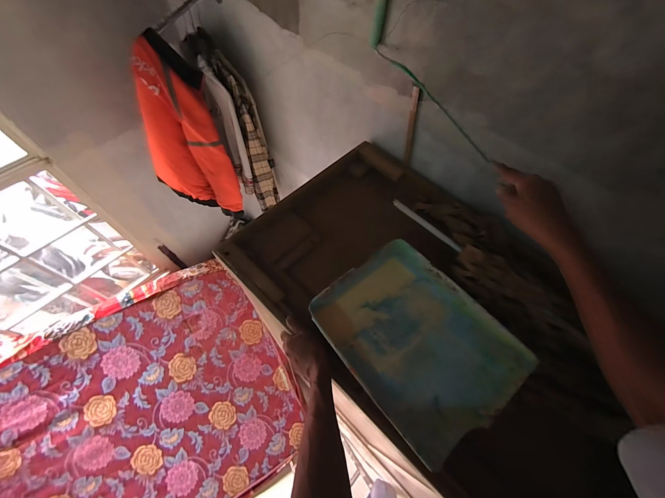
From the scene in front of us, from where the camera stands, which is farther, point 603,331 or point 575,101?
point 575,101

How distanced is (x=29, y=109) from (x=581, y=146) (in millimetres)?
1826

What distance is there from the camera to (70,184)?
1.422m

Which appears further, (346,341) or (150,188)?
(150,188)

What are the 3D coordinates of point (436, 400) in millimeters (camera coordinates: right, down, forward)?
(182, 265, 492)

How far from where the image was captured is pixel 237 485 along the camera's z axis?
200.6cm

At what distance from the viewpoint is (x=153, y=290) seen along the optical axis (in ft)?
6.459

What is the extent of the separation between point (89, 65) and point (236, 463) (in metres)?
2.459

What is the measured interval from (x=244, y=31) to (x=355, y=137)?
1.887 feet

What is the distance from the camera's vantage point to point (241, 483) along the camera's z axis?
6.557 ft

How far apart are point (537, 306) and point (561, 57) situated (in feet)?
1.423

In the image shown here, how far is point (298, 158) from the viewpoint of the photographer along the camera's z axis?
1.274 m

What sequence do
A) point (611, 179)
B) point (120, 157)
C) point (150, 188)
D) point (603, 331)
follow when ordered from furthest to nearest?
point (150, 188) → point (120, 157) → point (611, 179) → point (603, 331)

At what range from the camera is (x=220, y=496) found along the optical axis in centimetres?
198.5

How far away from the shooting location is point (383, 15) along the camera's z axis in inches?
24.35

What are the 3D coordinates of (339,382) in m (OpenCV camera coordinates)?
(0.012, 0.249, 0.527)

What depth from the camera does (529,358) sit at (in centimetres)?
49.4

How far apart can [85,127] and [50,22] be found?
0.390 metres

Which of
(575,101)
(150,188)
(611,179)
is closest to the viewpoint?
(575,101)

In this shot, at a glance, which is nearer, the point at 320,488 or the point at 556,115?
the point at 320,488

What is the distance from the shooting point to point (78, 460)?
1.795 m

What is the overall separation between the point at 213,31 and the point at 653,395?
143.8 cm

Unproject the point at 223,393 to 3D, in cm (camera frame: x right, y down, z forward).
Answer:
(-79.4, 106.0, 206.3)
